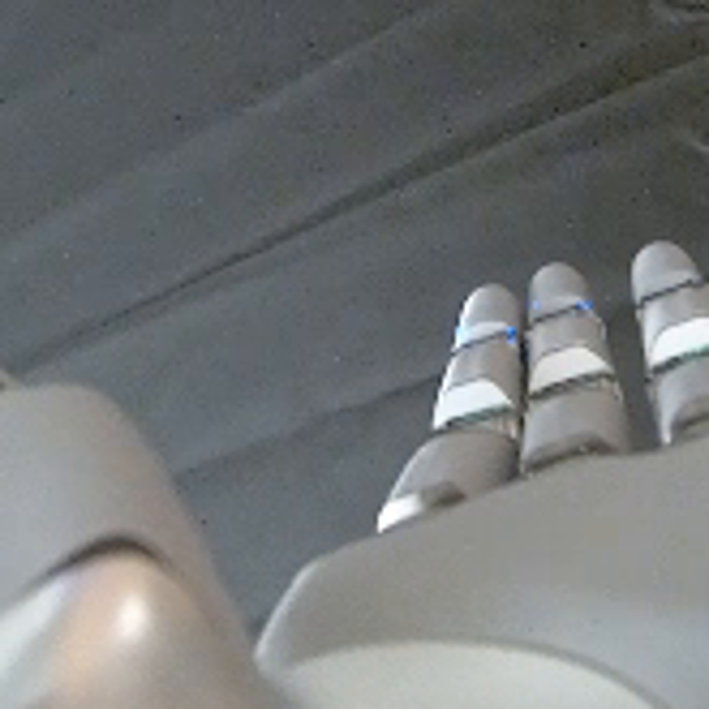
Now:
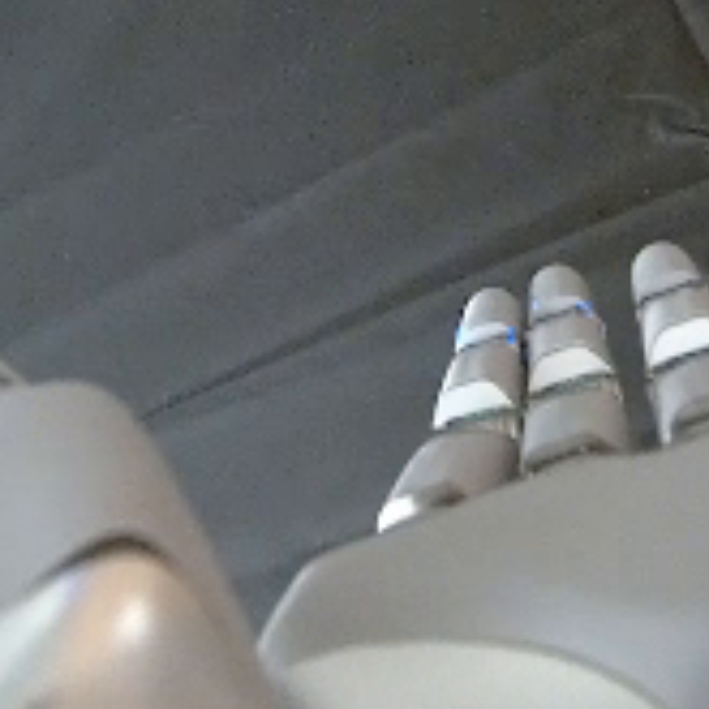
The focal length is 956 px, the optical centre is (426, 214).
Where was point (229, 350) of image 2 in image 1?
[244, 230]
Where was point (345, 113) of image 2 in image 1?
out of view
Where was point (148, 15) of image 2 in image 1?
out of view
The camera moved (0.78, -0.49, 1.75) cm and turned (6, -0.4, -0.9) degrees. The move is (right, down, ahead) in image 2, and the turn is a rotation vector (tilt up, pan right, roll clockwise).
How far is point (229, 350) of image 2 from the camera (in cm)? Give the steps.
In image 1: (244, 230)
Lens distortion: small, but non-square pixels can throw off triangulation
Depth by eye: about 56.3 cm
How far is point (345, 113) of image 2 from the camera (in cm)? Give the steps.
In image 1: out of view, so can't triangulate
Depth by eye: about 59.0 cm
